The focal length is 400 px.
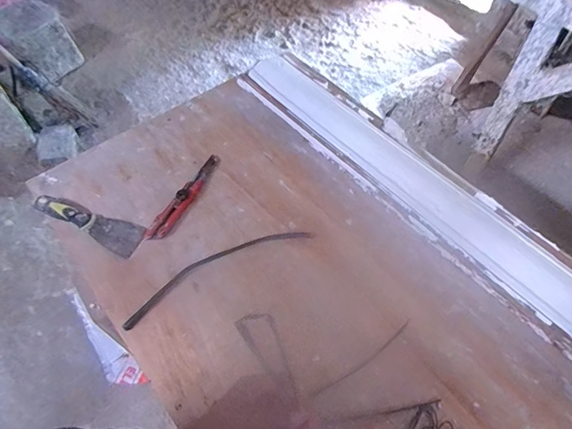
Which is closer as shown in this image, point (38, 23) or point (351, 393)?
point (351, 393)

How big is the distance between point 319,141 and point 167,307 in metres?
0.378

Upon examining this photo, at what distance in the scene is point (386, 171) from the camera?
0.662 m

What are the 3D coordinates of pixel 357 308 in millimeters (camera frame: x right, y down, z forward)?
(106, 140, 599)

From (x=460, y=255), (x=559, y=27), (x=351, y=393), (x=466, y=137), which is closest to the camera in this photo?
(x=351, y=393)

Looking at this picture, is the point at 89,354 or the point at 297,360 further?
the point at 89,354

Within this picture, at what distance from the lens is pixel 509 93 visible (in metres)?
1.365

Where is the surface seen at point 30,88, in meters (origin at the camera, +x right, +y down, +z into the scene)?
(-1.230, -0.606, 1.982)

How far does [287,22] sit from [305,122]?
1879 mm

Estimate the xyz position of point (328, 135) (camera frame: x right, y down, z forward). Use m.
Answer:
(0.076, -0.141, 0.717)

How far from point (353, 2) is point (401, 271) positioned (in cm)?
232.2

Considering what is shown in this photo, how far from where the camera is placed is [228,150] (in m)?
0.759

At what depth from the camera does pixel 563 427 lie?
50.9 cm

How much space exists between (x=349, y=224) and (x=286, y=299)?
0.169 meters

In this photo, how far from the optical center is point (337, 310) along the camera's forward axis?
599 mm

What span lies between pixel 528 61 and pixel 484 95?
2.688 feet

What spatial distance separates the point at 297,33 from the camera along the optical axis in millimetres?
2317

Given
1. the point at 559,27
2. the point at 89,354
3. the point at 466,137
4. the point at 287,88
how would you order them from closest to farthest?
the point at 287,88
the point at 559,27
the point at 89,354
the point at 466,137

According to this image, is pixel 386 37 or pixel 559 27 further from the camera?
pixel 386 37

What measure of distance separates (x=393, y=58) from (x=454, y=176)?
5.566 ft

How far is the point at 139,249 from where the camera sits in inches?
25.41

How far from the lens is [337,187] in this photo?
2.351 ft

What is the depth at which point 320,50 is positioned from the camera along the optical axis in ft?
7.399
